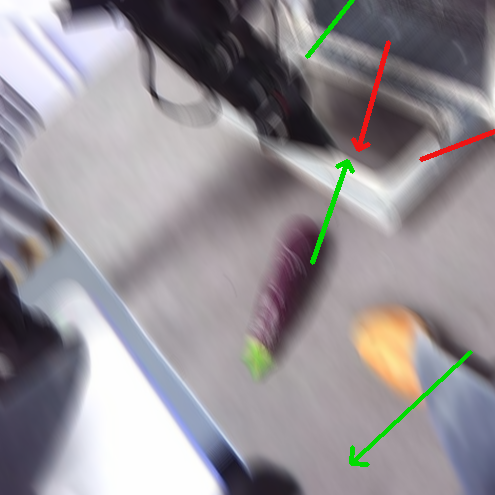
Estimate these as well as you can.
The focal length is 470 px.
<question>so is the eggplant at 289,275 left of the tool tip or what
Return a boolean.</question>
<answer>False</answer>
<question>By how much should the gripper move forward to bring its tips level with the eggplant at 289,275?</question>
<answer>Approximately 334 millimetres</answer>
